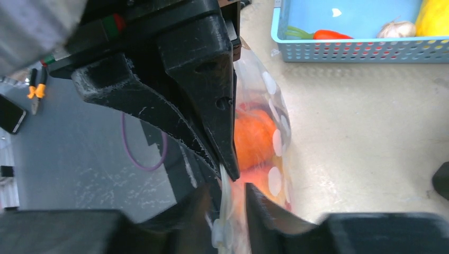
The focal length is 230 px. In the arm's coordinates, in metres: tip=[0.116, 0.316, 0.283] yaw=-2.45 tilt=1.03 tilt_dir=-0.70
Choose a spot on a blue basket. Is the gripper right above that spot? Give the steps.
Blue basket: pixel (416, 50)
Spot straight below the gripper: (230, 186)
Error right in the image: about 0.232 m
Error up in the image: about 0.196 m
Image right, in the arm's axes = (cos(yaw), sin(yaw)) = (cos(-2.45), sin(-2.45)) = (-0.770, -0.638)
Image up, in the arm's axes = (-sin(yaw), cos(yaw)) = (0.638, -0.770)
Move = error right * image right + error up * image up = 0.232 * (-0.770, -0.638) + 0.196 * (0.638, -0.770) = (-0.054, -0.299) m
Goal = tip + move = (0.116, 0.316) + (-0.054, -0.299) = (0.062, 0.017) m
Distance to move = sqrt((-0.054)^2 + (-0.299)^2) = 0.304 m
Lined up (within 0.02 m)? 0.304 >= 0.02, so no
